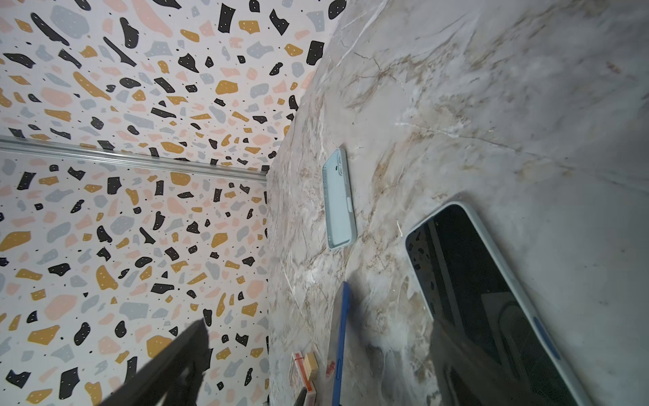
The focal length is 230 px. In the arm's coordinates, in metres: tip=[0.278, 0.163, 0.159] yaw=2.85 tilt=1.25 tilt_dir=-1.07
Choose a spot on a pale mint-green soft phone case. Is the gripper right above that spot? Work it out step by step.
Pale mint-green soft phone case: at (339, 207)
Where the gripper would land: (508, 310)
Error right in the image ≈ -0.218 m
Error up in the image ≈ 0.113 m
Image right, in the arm's axes = (cos(yaw), sin(yaw)) = (cos(2.85), sin(2.85)) = (-0.958, 0.287)
Image up, in the arm's axes = (-sin(yaw), cos(yaw)) = (-0.287, -0.958)
Move = error right × image right + error up × image up = -0.218 × (-0.958, 0.287) + 0.113 × (-0.287, -0.958) = (0.176, -0.171) m
Goal = tip + move = (0.278, 0.163) + (0.176, -0.171) = (0.454, -0.008) m
Distance to move = √(0.176² + (-0.171)²) = 0.245 m
Lined up (within 0.02 m)? 0.245 ≥ 0.02, so no
